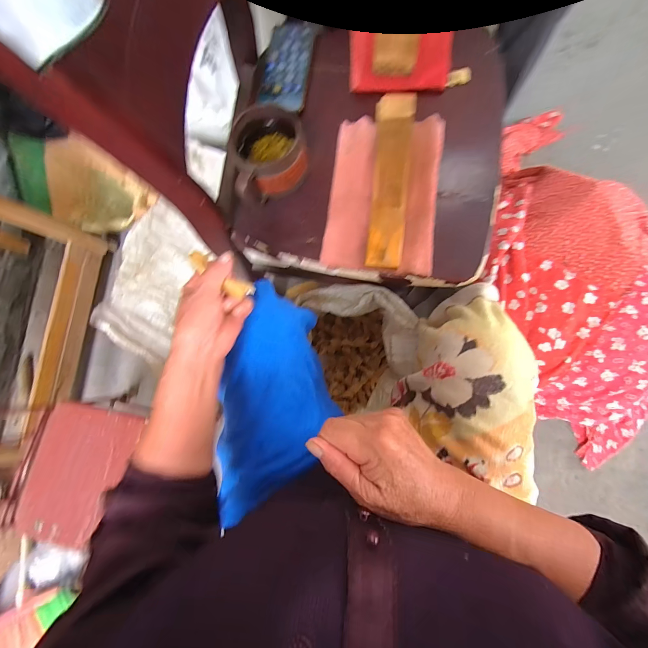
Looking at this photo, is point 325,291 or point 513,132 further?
point 513,132

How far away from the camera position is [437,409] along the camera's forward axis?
402 millimetres

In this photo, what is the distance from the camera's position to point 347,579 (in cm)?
17.6

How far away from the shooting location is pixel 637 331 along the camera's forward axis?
1.762 feet

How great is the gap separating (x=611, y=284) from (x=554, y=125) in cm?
62.3

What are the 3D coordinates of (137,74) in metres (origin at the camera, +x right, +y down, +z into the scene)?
(-0.193, -0.258, 0.315)

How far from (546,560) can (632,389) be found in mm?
514

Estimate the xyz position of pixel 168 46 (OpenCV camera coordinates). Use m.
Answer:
(-0.181, -0.322, 0.354)

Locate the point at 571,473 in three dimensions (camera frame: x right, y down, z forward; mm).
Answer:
(618, 374, 761)

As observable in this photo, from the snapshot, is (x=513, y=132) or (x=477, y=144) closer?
(x=477, y=144)

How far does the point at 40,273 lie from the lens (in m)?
0.967

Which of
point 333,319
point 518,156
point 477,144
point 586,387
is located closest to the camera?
point 477,144

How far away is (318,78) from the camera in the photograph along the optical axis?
0.492m

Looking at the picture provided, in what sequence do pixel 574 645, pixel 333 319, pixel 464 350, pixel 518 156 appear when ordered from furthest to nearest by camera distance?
1. pixel 518 156
2. pixel 333 319
3. pixel 464 350
4. pixel 574 645

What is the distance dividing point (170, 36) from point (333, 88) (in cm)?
24.1

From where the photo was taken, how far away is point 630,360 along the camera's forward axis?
1.765 feet

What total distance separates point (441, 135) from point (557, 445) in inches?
31.39

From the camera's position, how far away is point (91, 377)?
914mm

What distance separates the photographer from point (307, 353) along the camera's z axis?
1.488ft

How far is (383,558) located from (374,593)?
18 mm

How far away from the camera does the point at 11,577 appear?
0.833 meters

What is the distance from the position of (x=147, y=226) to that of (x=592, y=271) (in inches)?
42.47

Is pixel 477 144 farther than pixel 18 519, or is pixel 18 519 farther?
pixel 18 519
